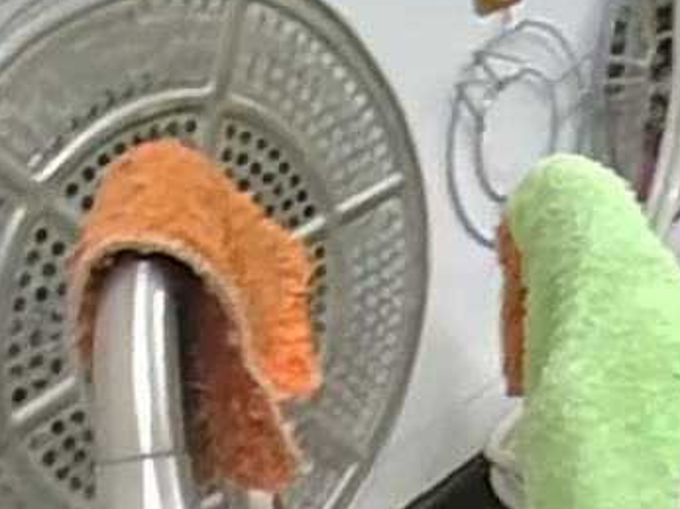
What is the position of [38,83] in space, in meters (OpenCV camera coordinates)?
(-0.125, -0.071, 0.552)

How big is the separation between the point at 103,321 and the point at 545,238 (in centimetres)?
26.4

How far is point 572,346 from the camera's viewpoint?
1.688ft

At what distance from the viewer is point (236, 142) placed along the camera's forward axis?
2.096 feet

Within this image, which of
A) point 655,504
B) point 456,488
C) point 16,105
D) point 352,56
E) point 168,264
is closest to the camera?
point 168,264

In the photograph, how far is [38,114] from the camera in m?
0.558

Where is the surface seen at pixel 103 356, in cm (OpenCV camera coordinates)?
(-6.4, 2.8, 35.6)

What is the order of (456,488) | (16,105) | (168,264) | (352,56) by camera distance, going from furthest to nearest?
(456,488) > (352,56) > (16,105) > (168,264)

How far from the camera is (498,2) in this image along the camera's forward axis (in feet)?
2.598

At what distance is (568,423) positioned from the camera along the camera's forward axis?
503 millimetres

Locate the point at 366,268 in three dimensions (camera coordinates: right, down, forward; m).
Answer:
(0.015, 0.008, 0.716)

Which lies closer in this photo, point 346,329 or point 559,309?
point 559,309

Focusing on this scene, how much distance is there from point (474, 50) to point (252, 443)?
18.09 inches

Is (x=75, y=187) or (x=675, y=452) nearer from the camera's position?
(x=675, y=452)

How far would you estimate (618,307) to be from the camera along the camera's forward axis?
515mm

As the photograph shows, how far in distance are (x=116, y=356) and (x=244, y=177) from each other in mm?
305

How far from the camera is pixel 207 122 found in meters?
0.621

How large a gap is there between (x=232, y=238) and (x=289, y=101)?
0.228 metres

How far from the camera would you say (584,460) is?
497 millimetres

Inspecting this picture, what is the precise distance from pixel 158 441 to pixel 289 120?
34.2 centimetres

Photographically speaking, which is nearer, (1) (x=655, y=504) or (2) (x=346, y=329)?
(1) (x=655, y=504)

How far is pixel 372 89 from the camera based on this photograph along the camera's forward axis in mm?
691

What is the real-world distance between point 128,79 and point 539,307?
208mm
